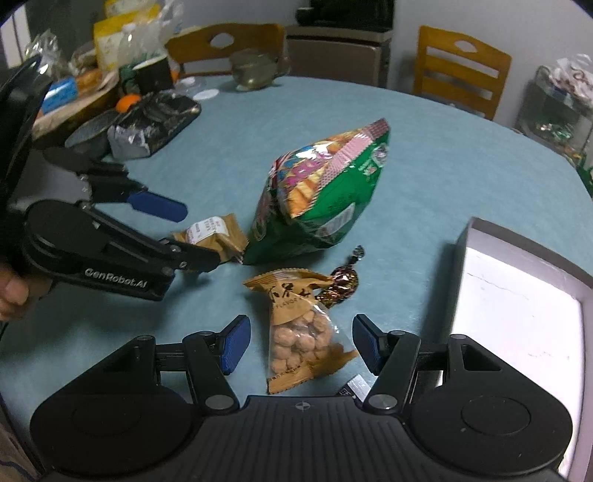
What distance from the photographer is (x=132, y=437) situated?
0.120 ft

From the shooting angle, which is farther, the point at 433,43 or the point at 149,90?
the point at 433,43

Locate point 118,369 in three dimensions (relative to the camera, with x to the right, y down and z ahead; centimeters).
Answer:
(-5.4, 3.4, 6.1)

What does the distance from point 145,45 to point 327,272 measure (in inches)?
27.55

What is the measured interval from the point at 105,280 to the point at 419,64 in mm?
1309

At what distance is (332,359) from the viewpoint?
0.17 m

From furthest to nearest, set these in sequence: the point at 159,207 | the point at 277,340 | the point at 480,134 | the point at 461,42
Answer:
the point at 461,42
the point at 480,134
the point at 159,207
the point at 277,340

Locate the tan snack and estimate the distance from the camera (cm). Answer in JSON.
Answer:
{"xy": [211, 234], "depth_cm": 21.8}

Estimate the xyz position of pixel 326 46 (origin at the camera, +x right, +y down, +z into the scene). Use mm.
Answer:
(89, -806, 854)

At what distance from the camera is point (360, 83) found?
3.085 ft

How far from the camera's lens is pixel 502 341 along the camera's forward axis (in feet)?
0.58

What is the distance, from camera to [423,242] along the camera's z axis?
0.25m

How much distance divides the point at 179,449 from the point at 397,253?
23.1cm

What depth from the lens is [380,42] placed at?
78.8 cm

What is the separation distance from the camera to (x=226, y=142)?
1.206 feet

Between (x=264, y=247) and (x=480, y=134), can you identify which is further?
(x=480, y=134)

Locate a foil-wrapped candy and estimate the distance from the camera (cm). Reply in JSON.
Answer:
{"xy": [343, 282], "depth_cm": 20.5}

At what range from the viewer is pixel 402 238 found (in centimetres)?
24.9

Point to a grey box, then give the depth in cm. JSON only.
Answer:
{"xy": [519, 245], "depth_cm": 20.4}

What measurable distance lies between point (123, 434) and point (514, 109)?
5.264 ft

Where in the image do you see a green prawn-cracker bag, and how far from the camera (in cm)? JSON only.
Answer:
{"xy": [319, 197], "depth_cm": 15.5}
